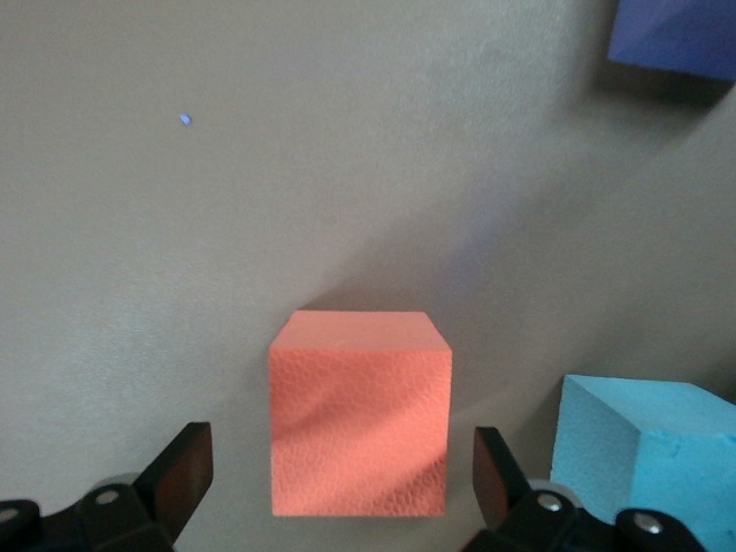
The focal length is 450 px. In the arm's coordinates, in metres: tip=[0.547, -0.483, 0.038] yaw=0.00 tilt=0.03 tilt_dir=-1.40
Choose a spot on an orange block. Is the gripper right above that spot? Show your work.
Orange block: at (358, 413)
Where the gripper would land: (343, 449)
Gap right in the image ~ 0.006 m
Gap up in the image ~ 0.020 m
Image right, in the arm's axes = (cos(yaw), sin(yaw)) = (cos(0.00), sin(0.00)) = (1.000, 0.000)
Image up, in the arm's axes = (-sin(yaw), cos(yaw)) = (0.000, 1.000)
Move = gap right * image right + gap up * image up = 0.006 * (1.000, 0.000) + 0.020 * (0.000, 1.000) = (0.006, 0.020) m
New position = tip + move = (0.547, -0.483) + (0.006, 0.020) = (0.553, -0.463) m
Distance to move = sqrt(0.006**2 + 0.020**2) = 0.021 m
Lined up (within 0.02 m)? 0.021 >= 0.02, so no
